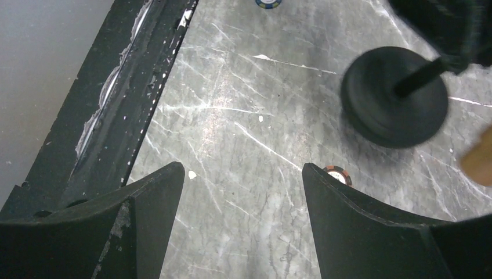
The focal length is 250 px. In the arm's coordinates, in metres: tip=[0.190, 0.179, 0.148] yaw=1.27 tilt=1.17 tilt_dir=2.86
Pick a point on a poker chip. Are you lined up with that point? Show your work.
Poker chip: at (340, 171)
Going straight down, the gripper lands at: (251, 192)
Error right in the image ~ 0.103 m
Error up in the image ~ 0.023 m
Image right, in the arm's axes = (cos(yaw), sin(yaw)) = (cos(1.27), sin(1.27)) = (0.296, 0.955)
Image up, in the arm's axes = (-sin(yaw), cos(yaw)) = (-0.955, 0.296)
Move = error right * image right + error up * image up = 0.103 * (0.296, 0.955) + 0.023 * (-0.955, 0.296) = (0.009, 0.105) m
Goal = tip + move = (0.190, 0.179) + (0.009, 0.105) = (0.199, 0.284) m
Length of the move = sqrt(0.009**2 + 0.105**2) = 0.105 m
Lined up (within 0.02 m)? 0.105 >= 0.02, so no
